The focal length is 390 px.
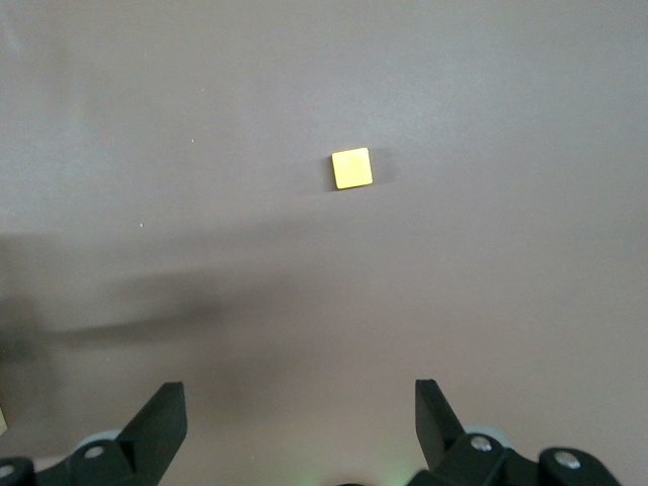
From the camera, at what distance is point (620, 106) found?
564 mm

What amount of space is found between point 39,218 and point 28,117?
14.9 centimetres

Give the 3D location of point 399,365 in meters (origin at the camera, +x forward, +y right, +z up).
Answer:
(0.647, 0.120, -0.199)

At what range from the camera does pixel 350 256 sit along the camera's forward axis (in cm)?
61.2

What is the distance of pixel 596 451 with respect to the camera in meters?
0.676

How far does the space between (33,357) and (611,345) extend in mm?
958

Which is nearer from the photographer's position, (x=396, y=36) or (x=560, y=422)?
(x=396, y=36)

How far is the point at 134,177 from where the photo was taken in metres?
0.590

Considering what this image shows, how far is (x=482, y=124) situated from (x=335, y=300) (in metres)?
0.345

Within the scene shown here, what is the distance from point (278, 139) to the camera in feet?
1.896

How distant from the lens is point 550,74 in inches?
21.89

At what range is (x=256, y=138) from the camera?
0.578 metres

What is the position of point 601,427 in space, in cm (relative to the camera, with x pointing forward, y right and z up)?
(66.7, 47.3, -31.5)

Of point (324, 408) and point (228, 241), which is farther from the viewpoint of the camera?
point (324, 408)

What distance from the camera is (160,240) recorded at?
0.609m

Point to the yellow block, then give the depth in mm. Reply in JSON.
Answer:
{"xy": [350, 169], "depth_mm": 540}

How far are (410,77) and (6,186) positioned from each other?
2.064ft

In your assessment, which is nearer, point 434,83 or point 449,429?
point 449,429
